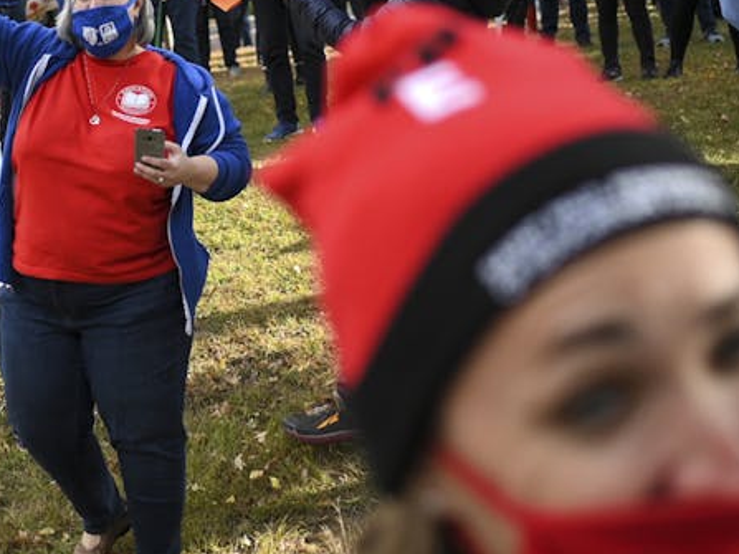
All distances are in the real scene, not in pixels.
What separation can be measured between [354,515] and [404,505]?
4.30 meters

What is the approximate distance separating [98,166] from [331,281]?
3.47 meters

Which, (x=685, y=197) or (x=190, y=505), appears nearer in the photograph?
(x=685, y=197)

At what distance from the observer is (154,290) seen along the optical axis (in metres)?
4.74

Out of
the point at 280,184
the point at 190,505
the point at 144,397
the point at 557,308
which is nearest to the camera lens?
the point at 557,308

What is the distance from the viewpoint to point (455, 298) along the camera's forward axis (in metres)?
1.13

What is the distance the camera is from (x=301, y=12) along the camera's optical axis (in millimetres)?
5789

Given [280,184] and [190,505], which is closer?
[280,184]

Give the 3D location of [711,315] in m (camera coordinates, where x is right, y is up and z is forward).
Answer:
(0.26, -0.03, 1.16)

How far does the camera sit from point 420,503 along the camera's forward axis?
1.27m

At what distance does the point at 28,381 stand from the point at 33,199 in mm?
626

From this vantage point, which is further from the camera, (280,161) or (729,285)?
(280,161)

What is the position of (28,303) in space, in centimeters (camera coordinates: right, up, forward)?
(-115, -9, 477)

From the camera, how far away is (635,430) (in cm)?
113

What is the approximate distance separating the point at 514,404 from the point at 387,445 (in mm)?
130

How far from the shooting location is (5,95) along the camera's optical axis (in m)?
5.70

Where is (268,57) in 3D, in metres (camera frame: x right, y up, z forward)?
(-0.86, 1.87, 12.22)

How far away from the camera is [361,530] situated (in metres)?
5.38

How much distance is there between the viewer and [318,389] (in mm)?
6845

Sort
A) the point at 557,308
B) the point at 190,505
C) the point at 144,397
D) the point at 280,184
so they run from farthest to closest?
the point at 190,505 > the point at 144,397 > the point at 280,184 > the point at 557,308

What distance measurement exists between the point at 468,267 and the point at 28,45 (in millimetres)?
4232

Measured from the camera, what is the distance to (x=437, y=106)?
1.19 metres

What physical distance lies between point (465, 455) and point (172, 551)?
394 centimetres
